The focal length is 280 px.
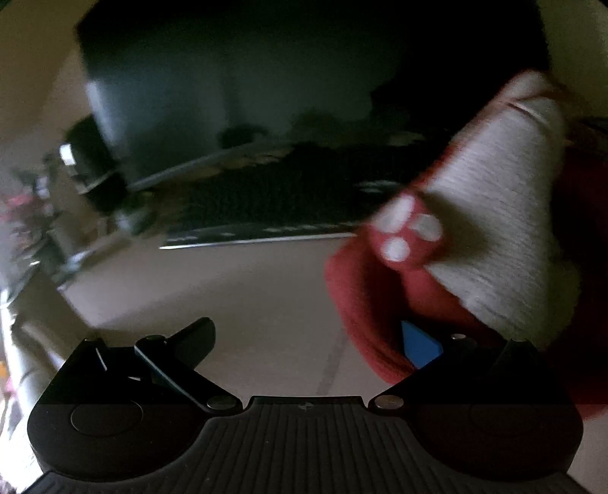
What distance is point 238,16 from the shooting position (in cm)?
26.6

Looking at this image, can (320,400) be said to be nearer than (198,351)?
Yes

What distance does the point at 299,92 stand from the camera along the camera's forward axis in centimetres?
32.7

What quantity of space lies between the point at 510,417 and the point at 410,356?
75 mm

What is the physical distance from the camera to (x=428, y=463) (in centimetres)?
4.0

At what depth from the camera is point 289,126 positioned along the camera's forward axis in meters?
0.36

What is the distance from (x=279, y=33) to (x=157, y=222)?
0.36 metres

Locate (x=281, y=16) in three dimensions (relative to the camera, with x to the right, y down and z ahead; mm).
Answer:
(-31, -306, 263)

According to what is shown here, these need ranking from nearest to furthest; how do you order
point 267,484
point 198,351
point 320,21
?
point 267,484
point 198,351
point 320,21

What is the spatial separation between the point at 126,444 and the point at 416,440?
62mm

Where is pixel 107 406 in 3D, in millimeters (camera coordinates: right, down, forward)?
(-50, 38, 51)

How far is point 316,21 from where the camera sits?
10.35 inches

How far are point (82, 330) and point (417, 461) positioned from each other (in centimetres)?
44.0

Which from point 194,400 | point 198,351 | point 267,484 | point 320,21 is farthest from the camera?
point 320,21

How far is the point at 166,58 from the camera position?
0.31 metres

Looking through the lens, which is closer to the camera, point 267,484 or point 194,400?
point 267,484

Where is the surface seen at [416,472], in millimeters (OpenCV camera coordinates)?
(21, 40, 38)

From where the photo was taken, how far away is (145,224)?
1.448 ft

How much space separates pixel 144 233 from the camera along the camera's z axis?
0.44 metres

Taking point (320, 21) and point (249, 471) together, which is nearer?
point (249, 471)

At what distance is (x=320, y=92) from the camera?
325mm

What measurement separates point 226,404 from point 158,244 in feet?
1.31

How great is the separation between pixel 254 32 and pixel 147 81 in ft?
0.63
